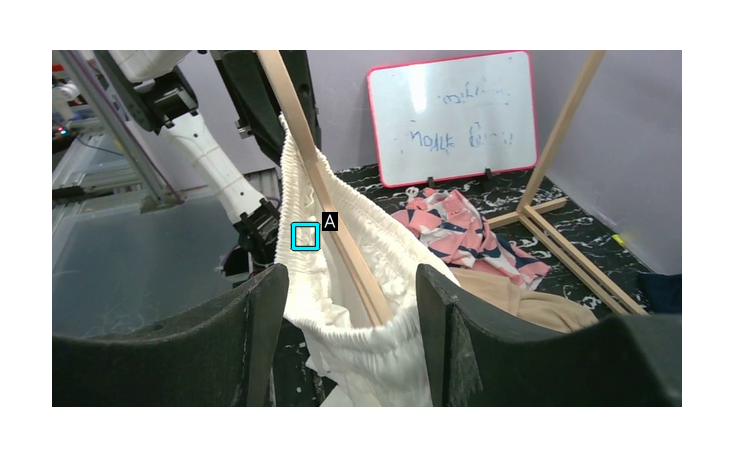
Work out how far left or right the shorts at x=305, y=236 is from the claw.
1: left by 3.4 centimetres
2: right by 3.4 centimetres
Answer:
1
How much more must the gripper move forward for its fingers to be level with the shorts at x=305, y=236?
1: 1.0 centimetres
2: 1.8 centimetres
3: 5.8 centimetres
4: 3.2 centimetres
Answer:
3
